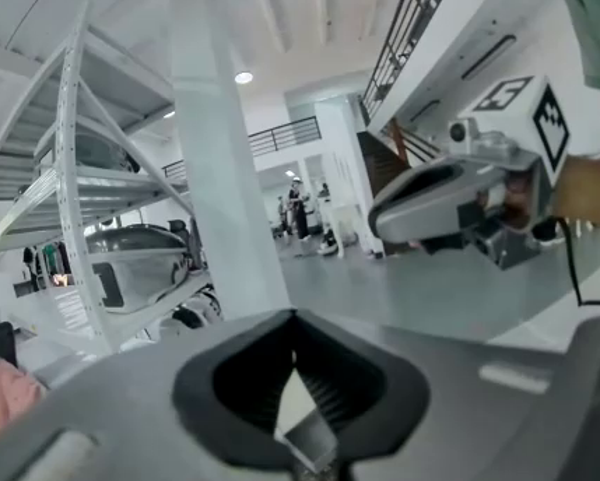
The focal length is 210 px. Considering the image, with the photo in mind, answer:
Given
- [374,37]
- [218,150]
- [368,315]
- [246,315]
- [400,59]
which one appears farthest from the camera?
[374,37]

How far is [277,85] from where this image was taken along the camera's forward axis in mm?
5221

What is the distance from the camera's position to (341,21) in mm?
3781

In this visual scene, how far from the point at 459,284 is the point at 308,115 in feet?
19.298

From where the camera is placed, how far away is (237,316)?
806mm

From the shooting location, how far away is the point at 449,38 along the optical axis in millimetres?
1528

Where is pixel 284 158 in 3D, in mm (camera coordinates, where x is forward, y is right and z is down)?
(5768, -431, -2371)

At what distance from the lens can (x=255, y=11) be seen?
3174 millimetres

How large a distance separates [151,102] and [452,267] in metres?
2.774

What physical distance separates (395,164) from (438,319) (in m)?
3.745

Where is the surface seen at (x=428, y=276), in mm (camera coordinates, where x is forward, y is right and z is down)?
(1989, 1295, 389)

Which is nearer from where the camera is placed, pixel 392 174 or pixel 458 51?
pixel 458 51

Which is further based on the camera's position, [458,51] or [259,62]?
[259,62]

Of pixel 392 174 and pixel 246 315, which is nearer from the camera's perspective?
pixel 246 315

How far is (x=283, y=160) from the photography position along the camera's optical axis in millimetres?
5775

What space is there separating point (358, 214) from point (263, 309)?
273.1 cm

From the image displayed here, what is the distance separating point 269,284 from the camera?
81.4 centimetres

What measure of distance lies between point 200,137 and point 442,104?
16.246 ft

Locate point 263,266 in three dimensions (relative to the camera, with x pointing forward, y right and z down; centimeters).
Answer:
(79.4, -13.6, 10.0)

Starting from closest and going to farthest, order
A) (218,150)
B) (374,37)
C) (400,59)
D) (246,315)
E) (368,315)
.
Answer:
(218,150) < (246,315) < (368,315) < (400,59) < (374,37)

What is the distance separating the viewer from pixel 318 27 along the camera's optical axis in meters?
3.989

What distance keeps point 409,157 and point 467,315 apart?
3.928 m

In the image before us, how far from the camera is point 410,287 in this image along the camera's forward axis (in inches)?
75.31
